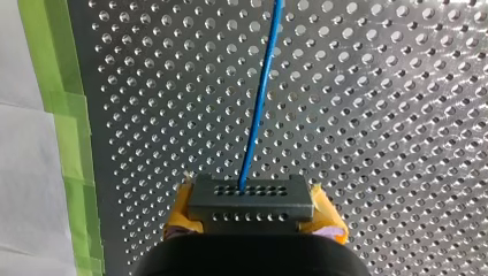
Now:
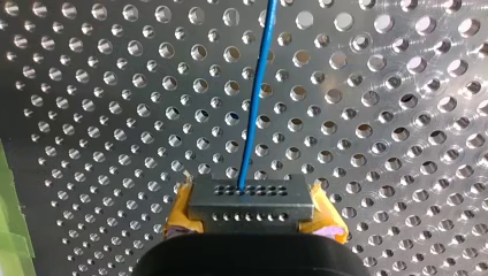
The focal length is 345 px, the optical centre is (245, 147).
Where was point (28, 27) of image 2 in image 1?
[128, 143]
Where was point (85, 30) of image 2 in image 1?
[164, 147]
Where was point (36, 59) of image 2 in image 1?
[130, 159]
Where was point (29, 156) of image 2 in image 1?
[114, 211]
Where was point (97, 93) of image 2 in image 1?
[165, 179]
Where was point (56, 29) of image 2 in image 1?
[146, 146]
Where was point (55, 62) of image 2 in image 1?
[143, 162]
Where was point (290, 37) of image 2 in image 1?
[279, 159]
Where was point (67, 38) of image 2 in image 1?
[152, 151]
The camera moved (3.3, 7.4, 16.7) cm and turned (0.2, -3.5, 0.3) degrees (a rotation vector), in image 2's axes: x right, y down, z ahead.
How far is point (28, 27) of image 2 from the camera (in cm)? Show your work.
Same point in image 1: (128, 143)
Lens distortion: small
With the camera's turn undone = (128, 143) rotated by (-0.2, 3.5, -0.3) degrees = (151, 145)
Disparity in x = 151 - 28 = 123 px
Pixels from centre = 151 - 245 = -94 px
Depth = (focal length * move right - pixels from centre * move ahead) / disparity = (345 * 3.3 - (-94) * 16.7) / 123 = (1138.5 - (-1569.8)) / 123 = 2708.3 / 123 = 22.0 cm
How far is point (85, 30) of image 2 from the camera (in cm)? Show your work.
Same point in image 1: (164, 147)
Lens distortion: small
With the camera's turn undone = (164, 147) rotated by (-0.2, 3.5, -0.3) degrees = (186, 149)
Disparity in y = 149 - 30 = 119 px
Pixels from centre = 149 - 147 = 2 px
Depth = (focal length * move down - pixels from centre * move ahead) / disparity = (345 * 7.4 - 2 * 16.7) / 119 = (2553 - 33.4) / 119 = 2519.6 / 119 = 21.2 cm
